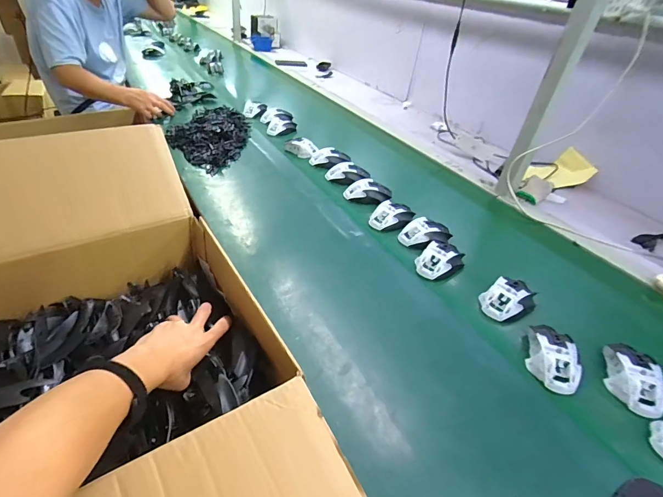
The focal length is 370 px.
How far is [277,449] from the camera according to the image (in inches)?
13.78

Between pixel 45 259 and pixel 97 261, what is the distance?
7.0cm

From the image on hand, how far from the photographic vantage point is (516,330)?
2.063 ft

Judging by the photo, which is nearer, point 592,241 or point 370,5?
point 592,241

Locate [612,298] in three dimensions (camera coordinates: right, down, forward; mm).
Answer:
(550, 99, 781)

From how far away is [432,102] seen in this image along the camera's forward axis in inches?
55.99

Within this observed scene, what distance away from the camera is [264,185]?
940 millimetres

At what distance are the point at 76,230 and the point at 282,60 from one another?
1.80m

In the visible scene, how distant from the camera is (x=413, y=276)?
0.70 metres

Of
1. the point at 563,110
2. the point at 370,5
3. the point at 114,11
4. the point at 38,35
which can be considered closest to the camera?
the point at 563,110

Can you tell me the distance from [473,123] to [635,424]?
3.360 feet

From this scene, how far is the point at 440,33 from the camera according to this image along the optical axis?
1.31 m

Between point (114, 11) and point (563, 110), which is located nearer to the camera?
point (563, 110)

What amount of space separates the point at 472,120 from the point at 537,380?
99.4 cm

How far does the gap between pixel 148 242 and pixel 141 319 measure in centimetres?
14.3

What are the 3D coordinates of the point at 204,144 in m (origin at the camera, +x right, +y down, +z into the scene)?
(-0.363, -0.294, 1.030)

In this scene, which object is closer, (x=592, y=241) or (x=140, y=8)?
(x=592, y=241)

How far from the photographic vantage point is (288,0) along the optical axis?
82.10 inches

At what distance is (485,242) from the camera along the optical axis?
103.2 centimetres

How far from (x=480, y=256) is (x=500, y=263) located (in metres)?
0.07

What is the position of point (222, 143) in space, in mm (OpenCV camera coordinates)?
(-313, -300, 1039)

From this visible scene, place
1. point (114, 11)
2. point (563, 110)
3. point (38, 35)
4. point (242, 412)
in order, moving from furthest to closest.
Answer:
point (114, 11) → point (38, 35) → point (563, 110) → point (242, 412)

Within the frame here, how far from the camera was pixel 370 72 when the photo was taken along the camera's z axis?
1757 mm
